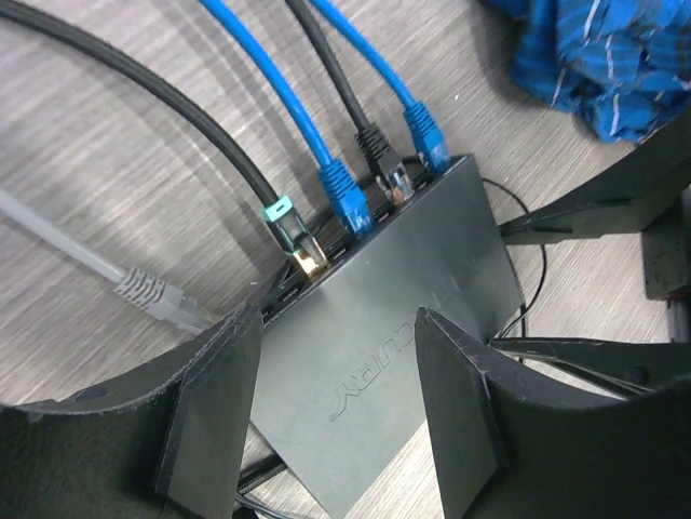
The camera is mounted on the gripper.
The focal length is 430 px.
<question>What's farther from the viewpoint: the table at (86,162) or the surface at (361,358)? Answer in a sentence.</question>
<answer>It's the surface at (361,358).</answer>
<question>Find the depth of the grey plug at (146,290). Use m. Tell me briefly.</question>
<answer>Looks like 0.16 metres.</answer>
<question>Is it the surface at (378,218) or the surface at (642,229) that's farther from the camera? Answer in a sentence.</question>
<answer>I'd go with the surface at (642,229).</answer>
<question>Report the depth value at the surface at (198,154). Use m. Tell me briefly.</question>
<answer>Approximately 0.17 metres.</answer>
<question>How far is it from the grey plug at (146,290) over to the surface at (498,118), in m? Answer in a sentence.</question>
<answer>It comes to 0.22 metres.</answer>
